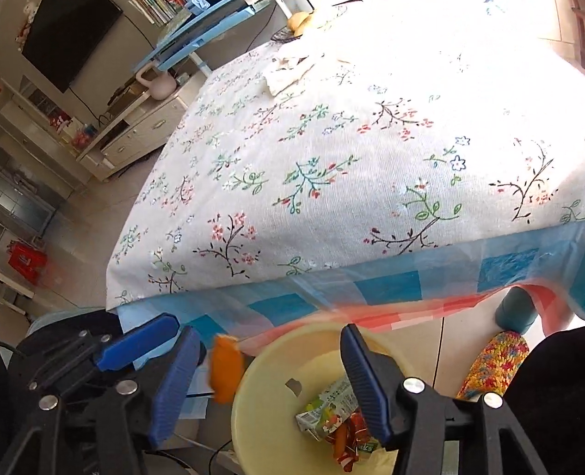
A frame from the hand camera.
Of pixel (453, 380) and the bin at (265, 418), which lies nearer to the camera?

bin at (265, 418)

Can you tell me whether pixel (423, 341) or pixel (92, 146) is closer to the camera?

pixel (423, 341)

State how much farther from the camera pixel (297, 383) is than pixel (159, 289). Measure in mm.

133

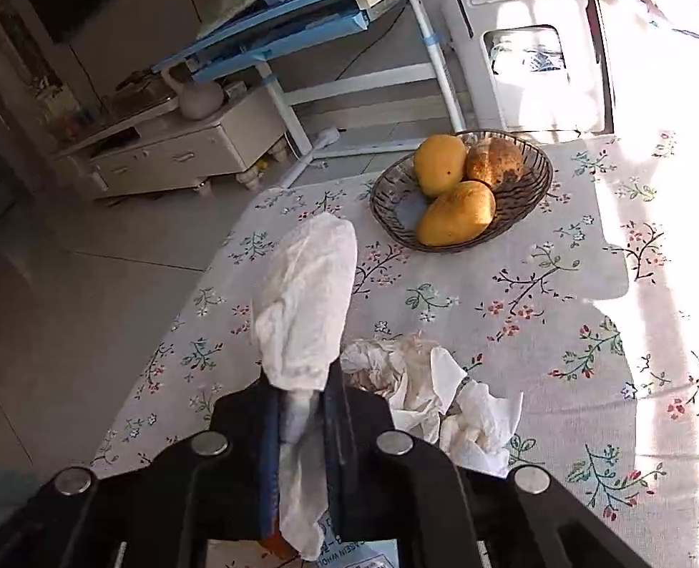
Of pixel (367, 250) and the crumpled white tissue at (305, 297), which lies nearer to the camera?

crumpled white tissue at (305, 297)

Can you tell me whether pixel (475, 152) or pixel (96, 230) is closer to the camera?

pixel (475, 152)

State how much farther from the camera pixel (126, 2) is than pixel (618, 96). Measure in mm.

637

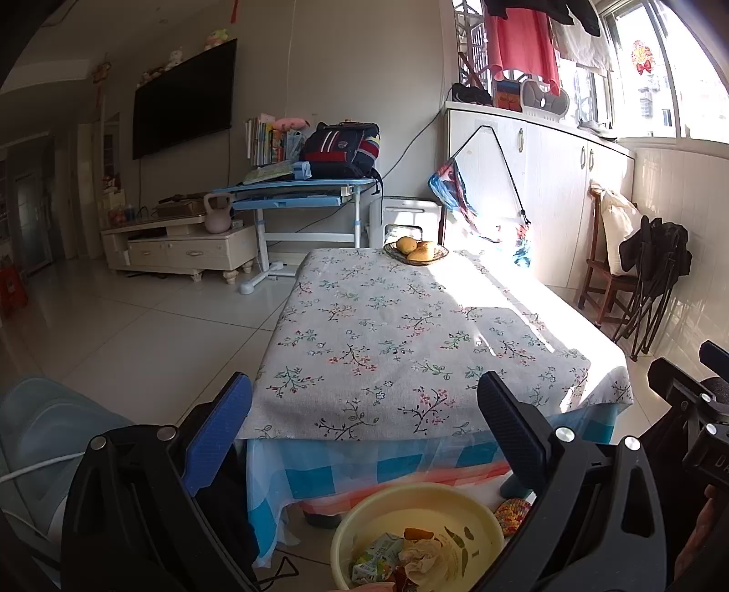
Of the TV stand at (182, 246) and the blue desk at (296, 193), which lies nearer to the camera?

blue desk

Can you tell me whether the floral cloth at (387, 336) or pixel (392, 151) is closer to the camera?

floral cloth at (387, 336)

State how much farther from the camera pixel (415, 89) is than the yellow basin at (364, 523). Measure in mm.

924

